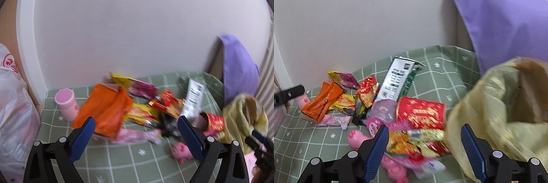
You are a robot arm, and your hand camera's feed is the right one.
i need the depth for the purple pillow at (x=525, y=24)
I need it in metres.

0.242

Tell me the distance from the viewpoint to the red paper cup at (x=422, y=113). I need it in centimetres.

23.9

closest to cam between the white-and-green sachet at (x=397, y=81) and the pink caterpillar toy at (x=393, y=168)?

pink caterpillar toy

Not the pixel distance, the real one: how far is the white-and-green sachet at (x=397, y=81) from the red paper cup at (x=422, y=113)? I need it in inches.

4.1

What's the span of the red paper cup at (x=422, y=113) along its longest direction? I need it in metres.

0.086

